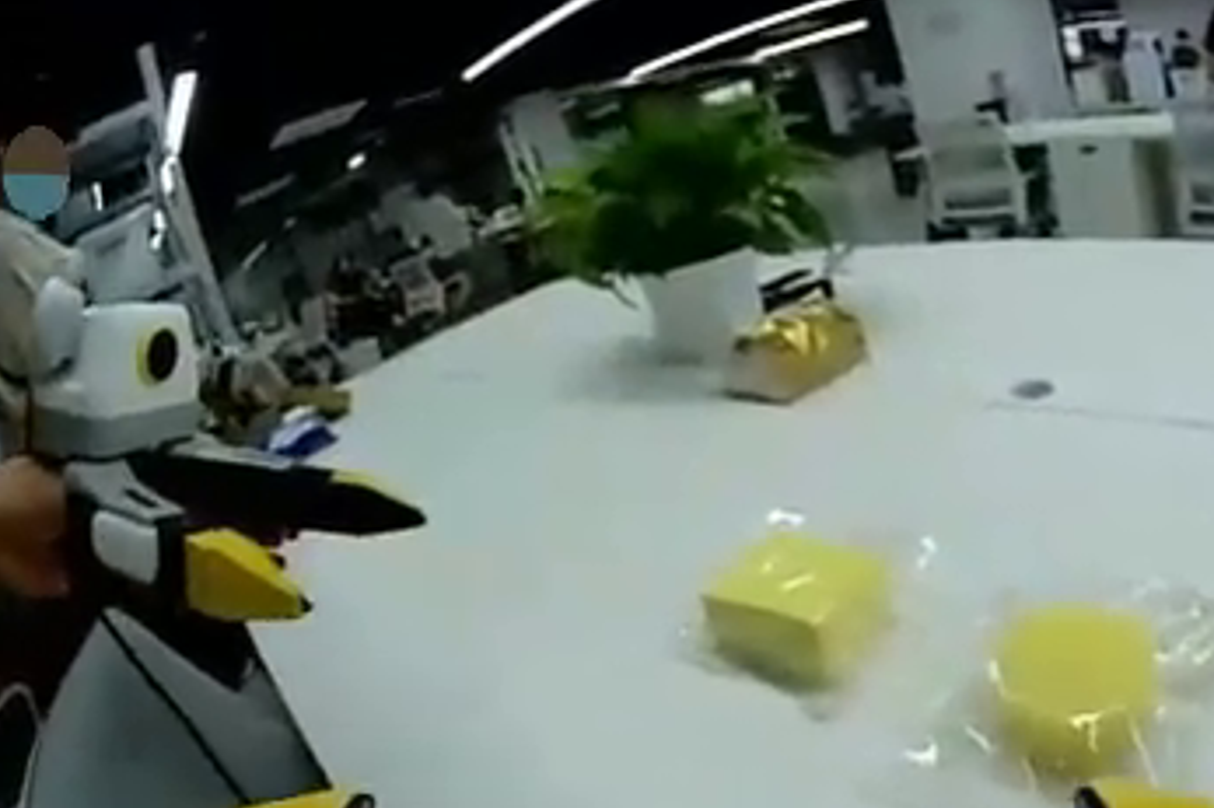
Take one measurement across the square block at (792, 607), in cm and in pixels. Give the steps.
Real span: about 9.9 cm
Edge pixels: (708, 584), (880, 632)
Span in the image = sqrt((880 - 708)^2 + (632 - 584)^2) = 179 px
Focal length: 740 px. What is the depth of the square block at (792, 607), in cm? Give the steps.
Distance from the camera = focal length * real span / span in the image = 740 * 9.9 / 179 = 40.9 cm
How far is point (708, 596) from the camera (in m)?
0.41
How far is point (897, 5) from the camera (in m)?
4.71
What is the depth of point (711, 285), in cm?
86.7
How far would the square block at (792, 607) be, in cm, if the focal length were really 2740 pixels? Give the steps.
Distance from the camera = focal length * real span / span in the image = 2740 * 9.9 / 179 = 151.5 cm
